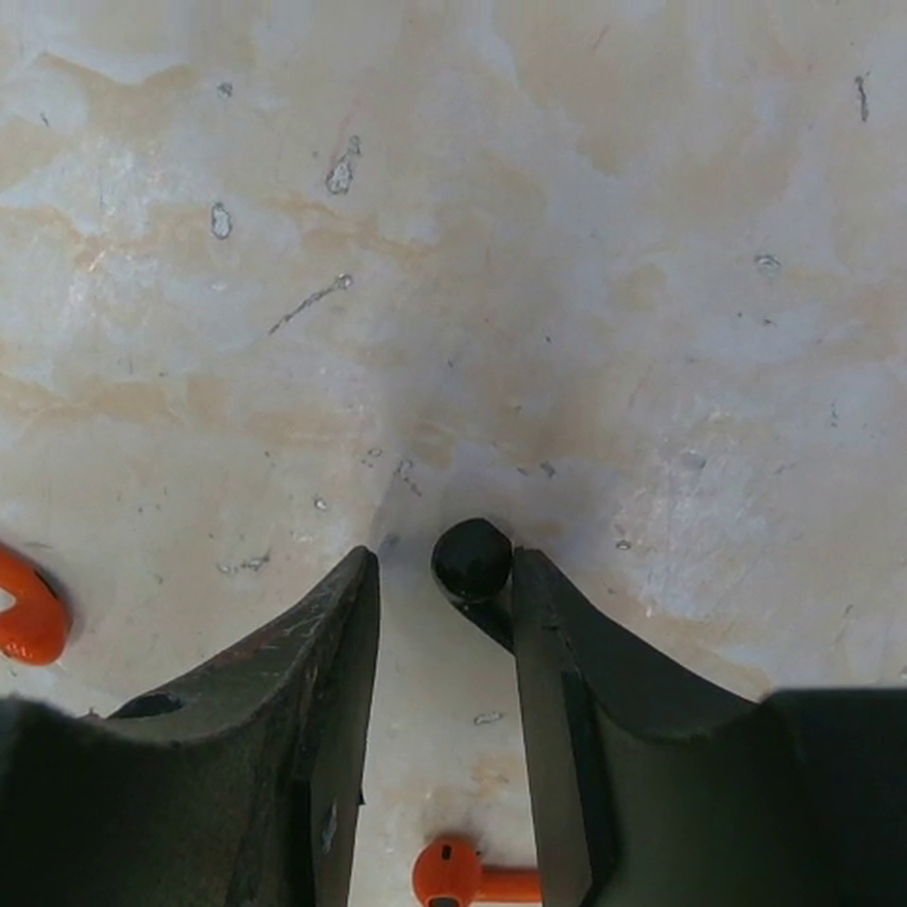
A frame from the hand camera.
Check the distance from my fingertips to the orange-red earbud at column 450, row 873. Use meters.
Estimated at 0.072 metres.
